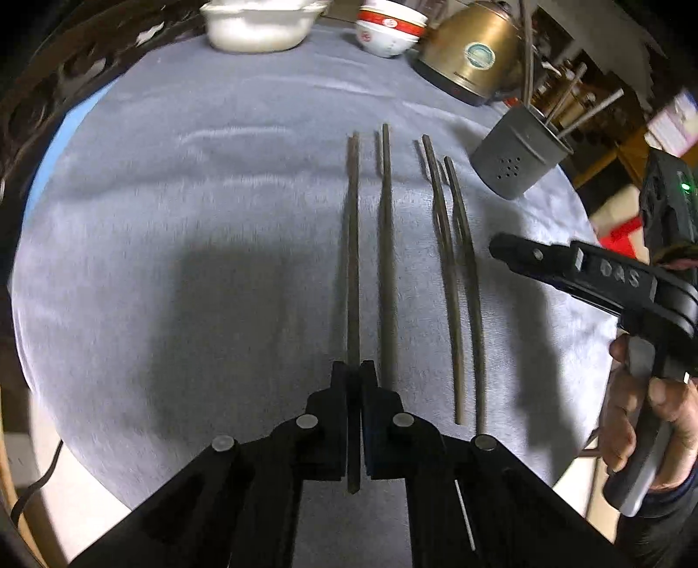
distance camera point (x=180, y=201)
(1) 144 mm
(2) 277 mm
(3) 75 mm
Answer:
(1) 144 mm
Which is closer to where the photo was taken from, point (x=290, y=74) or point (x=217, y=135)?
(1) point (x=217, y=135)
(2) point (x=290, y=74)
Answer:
(1) point (x=217, y=135)
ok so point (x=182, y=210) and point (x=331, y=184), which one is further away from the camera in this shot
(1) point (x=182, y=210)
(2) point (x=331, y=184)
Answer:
(2) point (x=331, y=184)
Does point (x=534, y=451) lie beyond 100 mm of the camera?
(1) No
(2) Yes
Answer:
(2) Yes
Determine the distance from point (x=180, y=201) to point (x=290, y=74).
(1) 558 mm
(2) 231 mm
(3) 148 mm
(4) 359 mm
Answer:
(2) 231 mm
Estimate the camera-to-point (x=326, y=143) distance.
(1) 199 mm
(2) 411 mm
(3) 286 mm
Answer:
(1) 199 mm
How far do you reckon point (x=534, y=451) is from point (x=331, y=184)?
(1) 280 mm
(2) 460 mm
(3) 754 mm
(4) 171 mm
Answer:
(1) 280 mm
